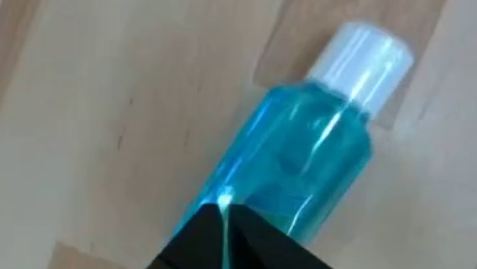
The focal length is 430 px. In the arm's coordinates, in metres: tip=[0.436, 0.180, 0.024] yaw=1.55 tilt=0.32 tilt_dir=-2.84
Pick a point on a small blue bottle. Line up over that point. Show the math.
Small blue bottle: pixel (290, 178)
Where the gripper would land: (225, 199)
Error right in the image ~ 0.018 m
Error up in the image ~ 0.009 m
Image right, in the arm's axes = (cos(yaw), sin(yaw)) = (cos(1.55), sin(1.55)) = (0.021, 1.000)
Image up, in the arm's axes = (-sin(yaw), cos(yaw)) = (-1.000, 0.021)
Move = error right * image right + error up * image up = 0.018 * (0.021, 1.000) + 0.009 * (-1.000, 0.021) = (-0.009, 0.018) m
New position = tip + move = (0.436, 0.180) + (-0.009, 0.018) = (0.427, 0.198) m
Distance to move = sqrt((-0.009)**2 + 0.018**2) = 0.02012 m
Lined up before moving (within 0.02 m)? 0.02012 >= 0.02, so no
